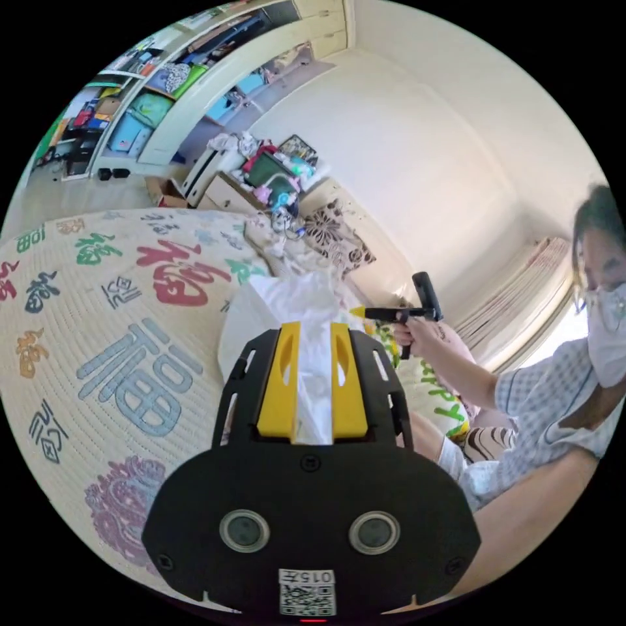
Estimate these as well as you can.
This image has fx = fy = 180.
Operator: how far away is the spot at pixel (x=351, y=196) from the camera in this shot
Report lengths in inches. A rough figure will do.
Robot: Approx. 64 inches.
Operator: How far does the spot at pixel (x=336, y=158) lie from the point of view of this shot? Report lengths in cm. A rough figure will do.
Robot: Approx. 147 centimetres.
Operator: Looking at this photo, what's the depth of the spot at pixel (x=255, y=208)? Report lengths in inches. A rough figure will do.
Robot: Approx. 49 inches.
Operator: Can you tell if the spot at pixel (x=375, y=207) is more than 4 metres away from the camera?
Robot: No.
